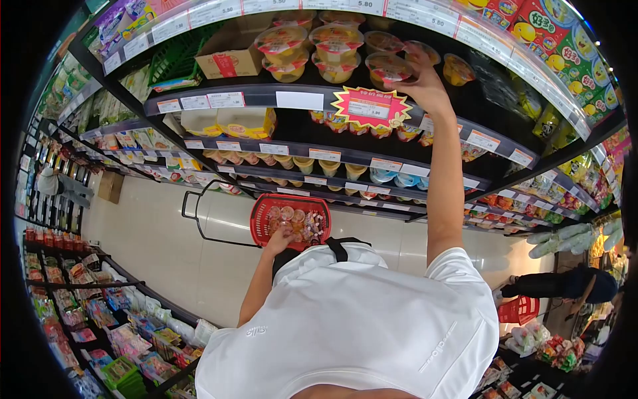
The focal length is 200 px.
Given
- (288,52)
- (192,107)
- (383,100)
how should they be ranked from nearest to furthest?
(288,52), (383,100), (192,107)

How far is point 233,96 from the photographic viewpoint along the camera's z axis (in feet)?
1.180

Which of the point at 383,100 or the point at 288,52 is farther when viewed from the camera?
the point at 383,100

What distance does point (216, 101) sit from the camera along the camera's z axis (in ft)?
1.206

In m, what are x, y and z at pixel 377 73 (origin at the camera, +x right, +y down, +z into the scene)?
(0.089, -0.219, 0.295)

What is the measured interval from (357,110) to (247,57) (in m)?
0.249

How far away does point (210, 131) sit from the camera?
1.808 feet

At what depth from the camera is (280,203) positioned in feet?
4.062

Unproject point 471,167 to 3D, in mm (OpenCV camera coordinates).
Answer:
(496, -112, 562)

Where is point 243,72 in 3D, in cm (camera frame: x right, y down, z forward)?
(-18.0, -27.7, 35.5)

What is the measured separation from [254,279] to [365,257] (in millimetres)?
311

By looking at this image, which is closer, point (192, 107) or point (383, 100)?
point (383, 100)

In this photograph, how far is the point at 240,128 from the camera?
51.3 cm

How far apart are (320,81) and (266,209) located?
1.023 meters

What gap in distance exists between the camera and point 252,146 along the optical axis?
0.603 meters

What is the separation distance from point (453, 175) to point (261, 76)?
0.436 m

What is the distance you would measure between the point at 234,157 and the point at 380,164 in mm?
578

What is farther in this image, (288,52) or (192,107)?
(192,107)

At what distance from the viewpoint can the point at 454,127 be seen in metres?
0.288

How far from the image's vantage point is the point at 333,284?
346 millimetres

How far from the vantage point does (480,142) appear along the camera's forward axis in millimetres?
352

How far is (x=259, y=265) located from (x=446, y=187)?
1.690 ft

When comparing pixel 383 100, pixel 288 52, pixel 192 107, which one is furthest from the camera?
pixel 192 107
